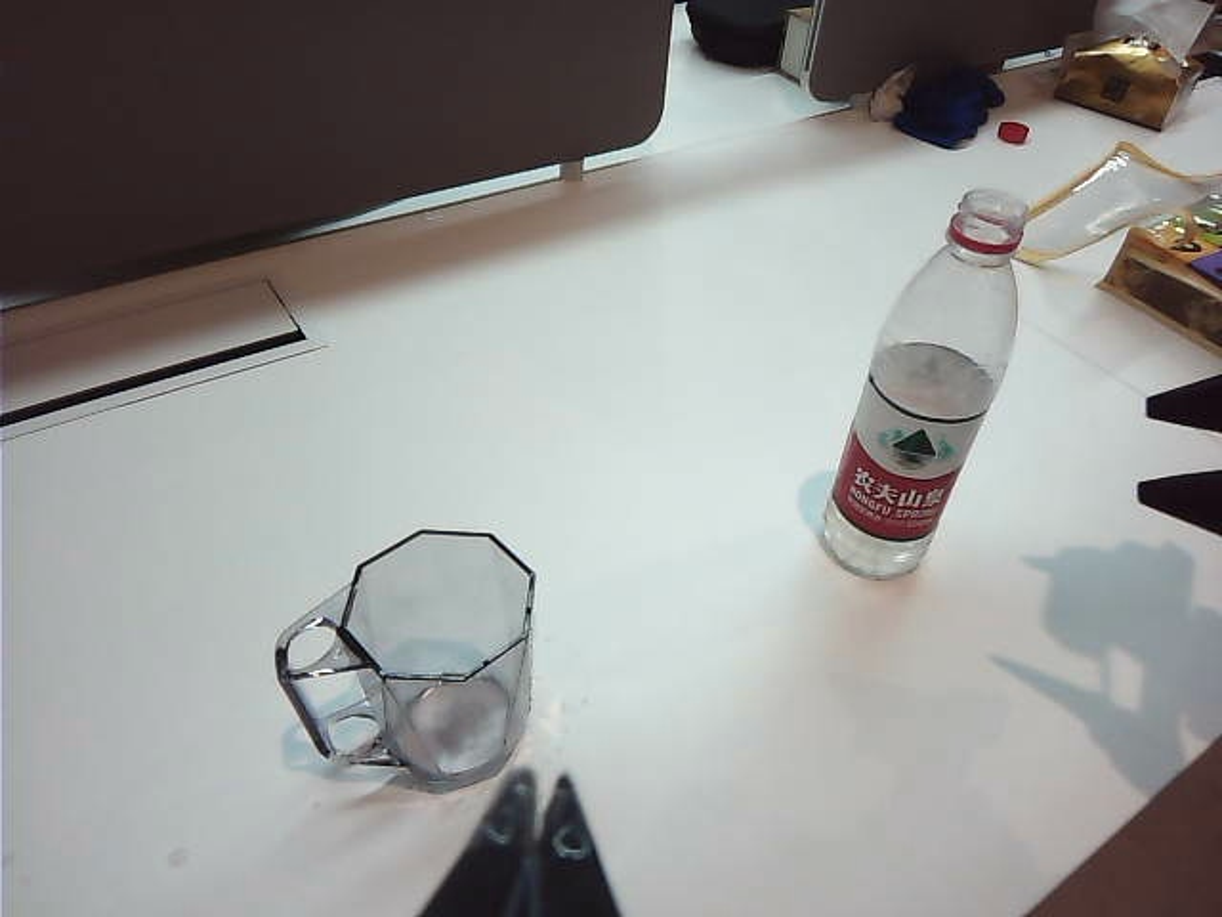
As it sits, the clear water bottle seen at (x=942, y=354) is 22.4 cm tall.
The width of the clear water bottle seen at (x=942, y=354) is 6.1 cm.
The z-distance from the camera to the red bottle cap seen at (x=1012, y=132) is 100.7 cm.
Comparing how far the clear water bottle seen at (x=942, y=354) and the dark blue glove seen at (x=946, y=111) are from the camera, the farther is the dark blue glove.
